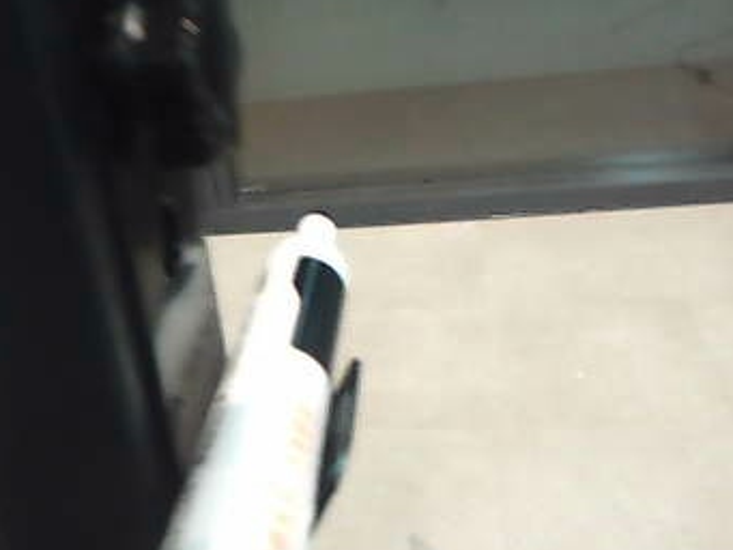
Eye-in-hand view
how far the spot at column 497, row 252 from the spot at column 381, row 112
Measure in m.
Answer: Approximately 0.33 m.
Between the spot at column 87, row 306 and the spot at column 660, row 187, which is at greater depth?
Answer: The spot at column 660, row 187.
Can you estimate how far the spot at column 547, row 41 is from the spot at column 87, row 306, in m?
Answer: Approximately 1.74 m.
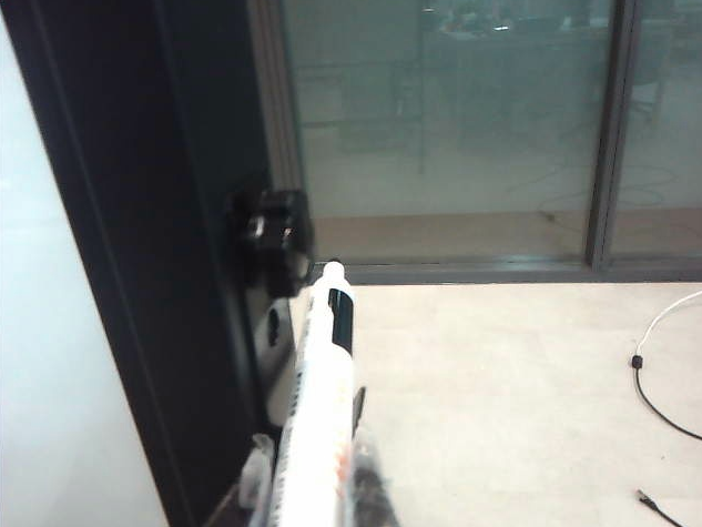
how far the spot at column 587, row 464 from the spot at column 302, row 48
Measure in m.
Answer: Approximately 1.40 m.
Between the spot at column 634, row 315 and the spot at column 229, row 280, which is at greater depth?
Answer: The spot at column 634, row 315.
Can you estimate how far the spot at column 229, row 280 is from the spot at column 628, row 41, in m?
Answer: Approximately 1.74 m.
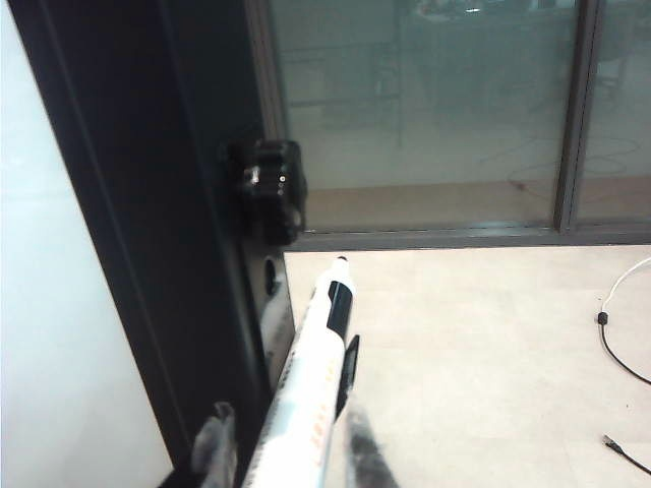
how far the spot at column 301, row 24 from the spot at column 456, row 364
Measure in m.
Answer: Approximately 1.19 m.
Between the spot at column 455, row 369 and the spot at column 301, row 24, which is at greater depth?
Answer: The spot at column 301, row 24.
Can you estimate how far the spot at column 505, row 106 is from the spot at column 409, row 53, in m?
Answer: Approximately 0.38 m.
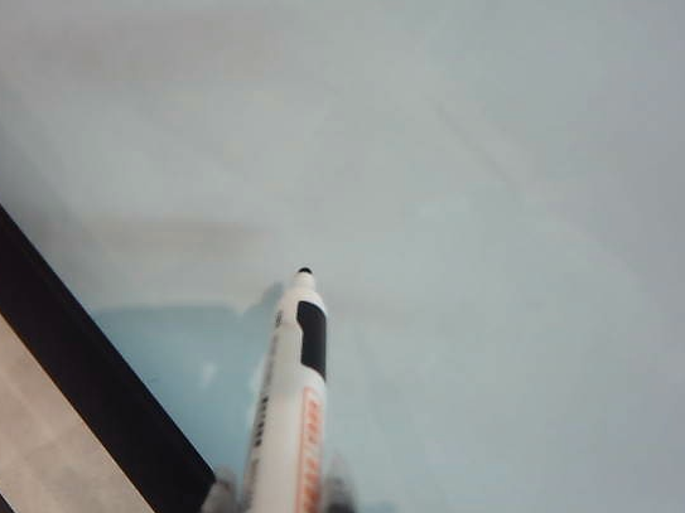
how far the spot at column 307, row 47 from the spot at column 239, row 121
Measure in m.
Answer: Approximately 0.05 m.
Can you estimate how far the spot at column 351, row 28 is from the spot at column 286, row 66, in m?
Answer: Approximately 0.04 m.
